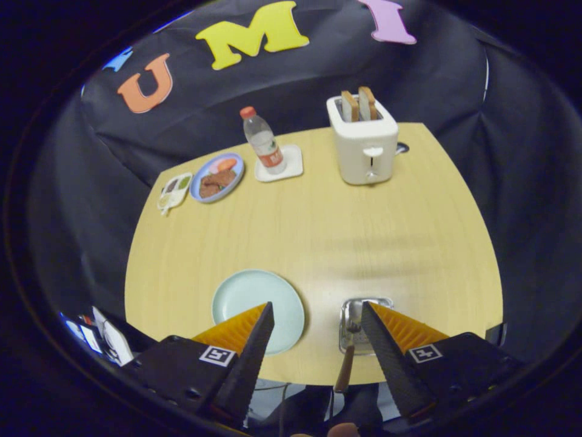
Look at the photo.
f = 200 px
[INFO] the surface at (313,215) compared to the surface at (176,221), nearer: The surface at (313,215).
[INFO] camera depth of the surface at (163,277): 45.9cm.
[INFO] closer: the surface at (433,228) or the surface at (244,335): The surface at (244,335).
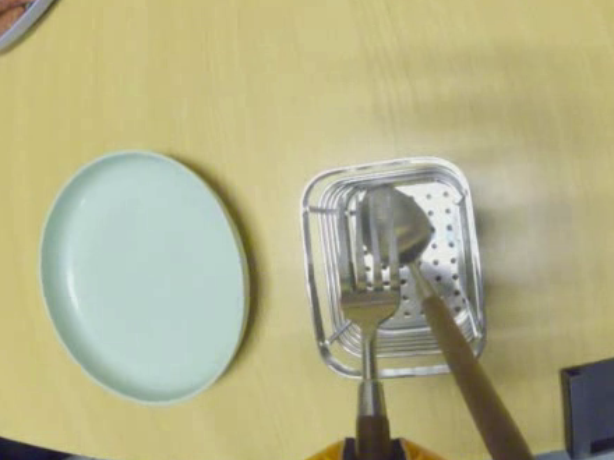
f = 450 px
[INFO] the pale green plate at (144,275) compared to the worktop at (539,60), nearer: The worktop.
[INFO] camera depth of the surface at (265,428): 30.1cm.
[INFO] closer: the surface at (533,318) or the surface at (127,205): The surface at (533,318).
